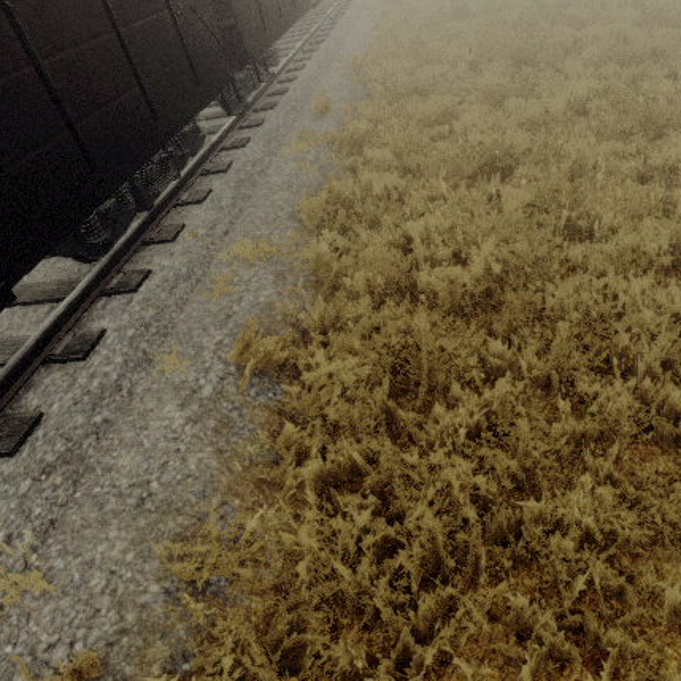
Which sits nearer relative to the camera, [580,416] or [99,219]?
[580,416]

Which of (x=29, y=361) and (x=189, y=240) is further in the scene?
(x=189, y=240)

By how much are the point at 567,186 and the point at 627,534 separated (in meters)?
3.84

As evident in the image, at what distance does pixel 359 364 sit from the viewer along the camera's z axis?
4360mm

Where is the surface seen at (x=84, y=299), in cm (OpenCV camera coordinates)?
(-268, -47, 556)

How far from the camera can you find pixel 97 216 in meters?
5.56

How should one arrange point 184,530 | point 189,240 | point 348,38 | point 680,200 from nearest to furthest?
point 184,530
point 680,200
point 189,240
point 348,38

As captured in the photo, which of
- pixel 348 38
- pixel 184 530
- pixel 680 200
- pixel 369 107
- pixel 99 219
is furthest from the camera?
pixel 348 38

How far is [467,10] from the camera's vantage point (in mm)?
14348

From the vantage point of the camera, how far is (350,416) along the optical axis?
13.4 ft

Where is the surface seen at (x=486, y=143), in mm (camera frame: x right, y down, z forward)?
(2186, -2959, 7227)

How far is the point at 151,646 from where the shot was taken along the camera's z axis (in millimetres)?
3083

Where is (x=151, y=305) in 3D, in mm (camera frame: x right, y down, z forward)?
(-1943, -393, 5415)

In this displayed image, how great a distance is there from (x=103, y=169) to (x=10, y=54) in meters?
1.10

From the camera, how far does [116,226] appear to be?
18.5 feet

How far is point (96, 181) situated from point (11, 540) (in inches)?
114

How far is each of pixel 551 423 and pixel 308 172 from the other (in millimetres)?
5314

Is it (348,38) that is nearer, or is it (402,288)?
(402,288)

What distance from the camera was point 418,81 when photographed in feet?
32.5

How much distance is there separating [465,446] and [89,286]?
13.9ft

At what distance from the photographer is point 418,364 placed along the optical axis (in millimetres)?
4390

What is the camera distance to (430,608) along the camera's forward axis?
295cm

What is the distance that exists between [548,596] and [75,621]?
9.11 feet
